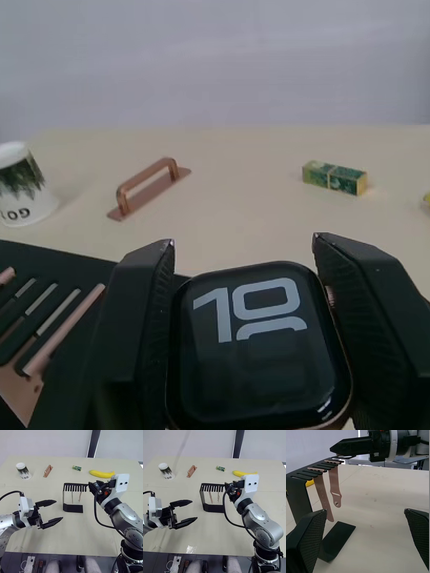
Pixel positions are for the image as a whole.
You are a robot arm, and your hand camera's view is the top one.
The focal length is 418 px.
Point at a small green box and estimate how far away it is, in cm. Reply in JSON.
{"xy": [334, 177], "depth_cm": 45.4}
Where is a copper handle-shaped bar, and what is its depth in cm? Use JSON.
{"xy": [146, 188], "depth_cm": 53.8}
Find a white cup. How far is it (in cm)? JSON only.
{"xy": [14, 182], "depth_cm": 50.4}
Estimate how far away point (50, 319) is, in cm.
12.3
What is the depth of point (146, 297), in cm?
7.4
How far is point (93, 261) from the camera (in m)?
0.139
